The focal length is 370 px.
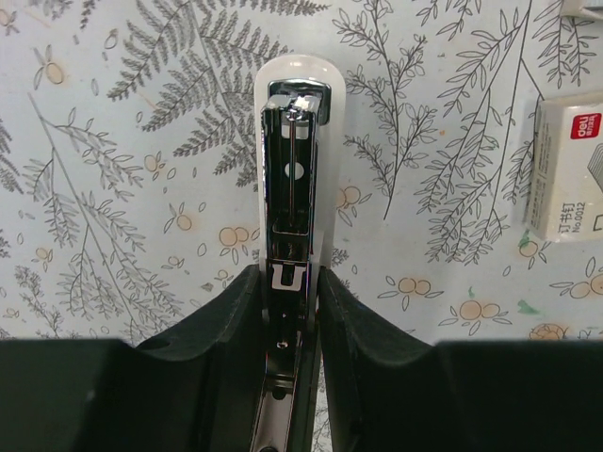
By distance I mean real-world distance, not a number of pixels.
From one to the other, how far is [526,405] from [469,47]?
0.470 feet

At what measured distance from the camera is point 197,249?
198 mm

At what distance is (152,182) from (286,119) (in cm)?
10.6

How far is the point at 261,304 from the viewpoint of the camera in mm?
133

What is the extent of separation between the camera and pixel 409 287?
191 millimetres

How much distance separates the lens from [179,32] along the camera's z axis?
0.488 ft

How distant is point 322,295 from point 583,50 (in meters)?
0.130

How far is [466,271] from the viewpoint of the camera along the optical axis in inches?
7.17

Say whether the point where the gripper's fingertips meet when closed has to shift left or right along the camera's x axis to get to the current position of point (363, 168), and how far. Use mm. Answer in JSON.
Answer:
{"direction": "right", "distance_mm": 32}

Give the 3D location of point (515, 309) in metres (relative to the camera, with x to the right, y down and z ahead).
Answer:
(0.114, 0.041, 0.188)

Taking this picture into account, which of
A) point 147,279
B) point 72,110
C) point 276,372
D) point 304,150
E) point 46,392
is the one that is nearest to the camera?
point 46,392

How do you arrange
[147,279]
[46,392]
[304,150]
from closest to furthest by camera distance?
[46,392] → [304,150] → [147,279]

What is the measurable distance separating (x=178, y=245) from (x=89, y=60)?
3.75 inches

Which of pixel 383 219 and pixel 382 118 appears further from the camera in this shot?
pixel 383 219

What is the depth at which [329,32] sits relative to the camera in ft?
0.464

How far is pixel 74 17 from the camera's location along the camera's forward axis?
5.97 inches

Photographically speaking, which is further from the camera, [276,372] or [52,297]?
[52,297]

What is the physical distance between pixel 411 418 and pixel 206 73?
151 millimetres

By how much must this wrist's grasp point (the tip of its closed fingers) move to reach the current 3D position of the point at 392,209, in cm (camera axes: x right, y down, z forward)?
(4.7, -2.7, 2.3)

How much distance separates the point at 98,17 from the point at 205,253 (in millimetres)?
116

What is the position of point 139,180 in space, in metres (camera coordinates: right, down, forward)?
(-0.077, -0.024, 0.183)

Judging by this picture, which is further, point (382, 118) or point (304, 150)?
point (382, 118)

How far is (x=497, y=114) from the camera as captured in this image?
5.77 inches

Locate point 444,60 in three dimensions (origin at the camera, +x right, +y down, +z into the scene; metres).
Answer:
(0.058, -0.065, 0.140)

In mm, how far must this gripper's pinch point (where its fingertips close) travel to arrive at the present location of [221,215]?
57

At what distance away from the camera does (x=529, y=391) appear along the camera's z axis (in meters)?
0.031

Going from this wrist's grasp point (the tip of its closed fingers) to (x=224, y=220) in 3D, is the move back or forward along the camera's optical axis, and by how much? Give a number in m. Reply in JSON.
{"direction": "forward", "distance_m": 0.038}
